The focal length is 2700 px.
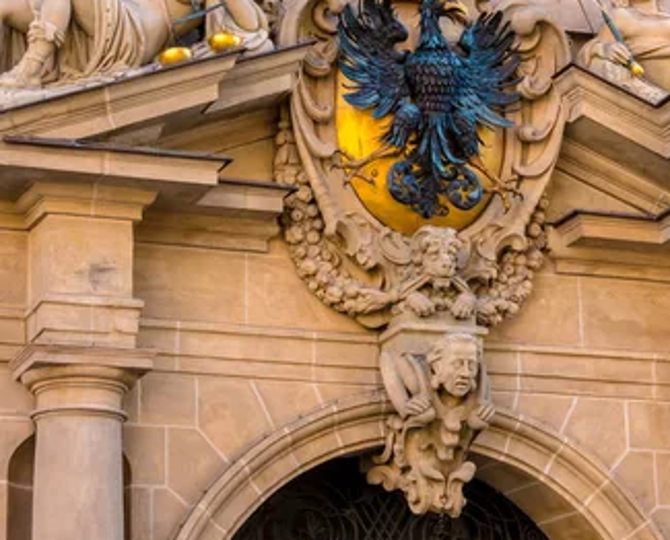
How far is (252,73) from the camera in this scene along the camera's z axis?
496 inches

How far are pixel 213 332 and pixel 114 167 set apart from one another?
1.08 meters

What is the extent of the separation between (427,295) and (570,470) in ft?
3.84

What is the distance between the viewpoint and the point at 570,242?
13.2 meters

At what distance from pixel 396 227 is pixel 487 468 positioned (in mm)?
1264

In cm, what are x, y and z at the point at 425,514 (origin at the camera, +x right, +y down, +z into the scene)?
(45, 122, 1345)

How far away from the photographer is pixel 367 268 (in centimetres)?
1289

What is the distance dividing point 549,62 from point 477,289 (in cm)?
121

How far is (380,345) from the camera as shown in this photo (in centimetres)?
1293

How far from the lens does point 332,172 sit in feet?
42.6

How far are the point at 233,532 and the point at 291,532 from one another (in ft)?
2.48

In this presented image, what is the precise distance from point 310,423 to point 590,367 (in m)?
1.54

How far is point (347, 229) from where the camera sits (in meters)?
12.9

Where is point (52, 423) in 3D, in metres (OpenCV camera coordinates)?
(-1.24, 0.67, 11.86)

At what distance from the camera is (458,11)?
1331cm

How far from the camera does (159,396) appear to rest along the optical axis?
40.9ft

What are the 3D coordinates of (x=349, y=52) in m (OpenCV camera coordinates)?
(0.07, -1.05, 13.05)

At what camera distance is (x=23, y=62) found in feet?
40.2
